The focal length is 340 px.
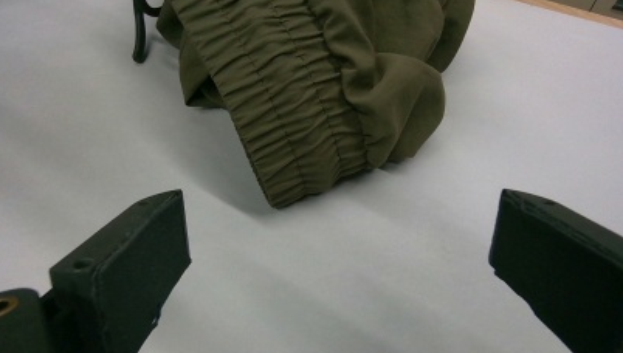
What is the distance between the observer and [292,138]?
13.5 centimetres

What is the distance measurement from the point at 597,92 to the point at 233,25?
25.3cm

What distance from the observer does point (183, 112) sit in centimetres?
18.8

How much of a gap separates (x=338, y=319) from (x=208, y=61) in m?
0.106

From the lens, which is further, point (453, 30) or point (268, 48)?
point (453, 30)

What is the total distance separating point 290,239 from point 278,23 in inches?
3.37

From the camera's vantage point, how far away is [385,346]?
0.383ft

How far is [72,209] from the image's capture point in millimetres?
143

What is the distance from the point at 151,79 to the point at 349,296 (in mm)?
173

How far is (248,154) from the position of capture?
135 mm

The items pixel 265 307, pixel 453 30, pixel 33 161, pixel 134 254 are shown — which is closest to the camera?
pixel 134 254

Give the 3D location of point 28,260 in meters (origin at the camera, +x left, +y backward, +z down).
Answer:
(0.108, -0.127, 0.032)

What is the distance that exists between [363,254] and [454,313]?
0.040 meters

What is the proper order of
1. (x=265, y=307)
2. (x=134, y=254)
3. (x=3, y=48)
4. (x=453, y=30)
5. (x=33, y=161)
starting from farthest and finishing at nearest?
(x=3, y=48)
(x=453, y=30)
(x=33, y=161)
(x=265, y=307)
(x=134, y=254)

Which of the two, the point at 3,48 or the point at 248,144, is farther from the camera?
the point at 3,48

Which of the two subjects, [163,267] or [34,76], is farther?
[34,76]

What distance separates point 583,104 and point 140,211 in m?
0.271

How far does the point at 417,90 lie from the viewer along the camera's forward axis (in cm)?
14.8

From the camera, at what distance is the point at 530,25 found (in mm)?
298

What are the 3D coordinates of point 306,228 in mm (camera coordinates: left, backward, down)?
(2, -146, 22)

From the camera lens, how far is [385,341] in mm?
118

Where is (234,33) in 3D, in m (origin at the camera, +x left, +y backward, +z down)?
(0.029, -0.126, -0.054)

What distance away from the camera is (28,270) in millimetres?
125
